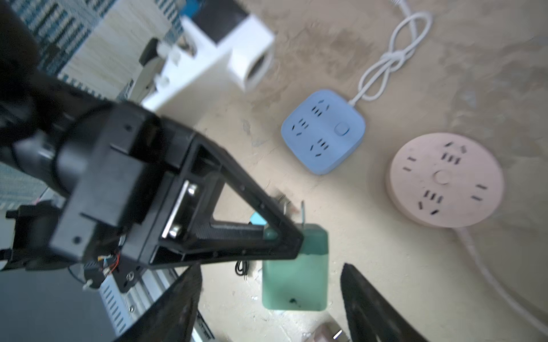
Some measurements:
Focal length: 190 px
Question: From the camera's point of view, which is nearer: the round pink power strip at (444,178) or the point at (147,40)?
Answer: round pink power strip at (444,178)

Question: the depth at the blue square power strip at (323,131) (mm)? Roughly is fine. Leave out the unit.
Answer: 269

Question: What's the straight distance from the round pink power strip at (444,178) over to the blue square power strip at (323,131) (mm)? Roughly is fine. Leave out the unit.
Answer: 144

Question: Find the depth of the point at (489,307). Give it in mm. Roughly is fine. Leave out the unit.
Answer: 198

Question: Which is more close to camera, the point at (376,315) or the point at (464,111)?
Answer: point at (376,315)

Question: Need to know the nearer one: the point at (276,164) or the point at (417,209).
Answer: point at (417,209)

